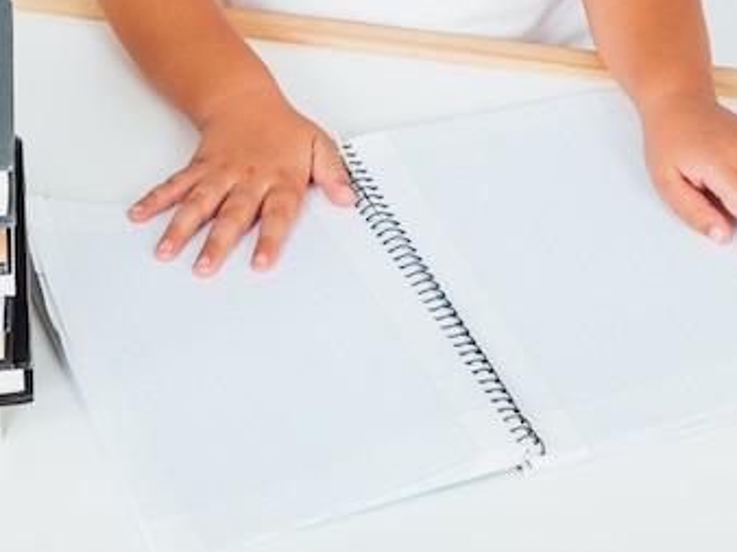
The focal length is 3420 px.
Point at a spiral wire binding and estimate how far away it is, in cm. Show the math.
Position in the image: (435, 300)
Edges: (343, 147), (539, 454)
Size in pixels = sqrt((539 - 343)**2 + (454 - 147)**2) = 364 px
Real size ~ 18.6 cm
Distance from the camera = focal length * real size / size in pixels = 3420 * 18.6 / 364 = 174.8 cm
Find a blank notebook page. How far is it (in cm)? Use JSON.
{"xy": [598, 278], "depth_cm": 174.9}
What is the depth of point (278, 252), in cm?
176.7
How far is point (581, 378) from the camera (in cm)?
168.6
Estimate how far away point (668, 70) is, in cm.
189.8
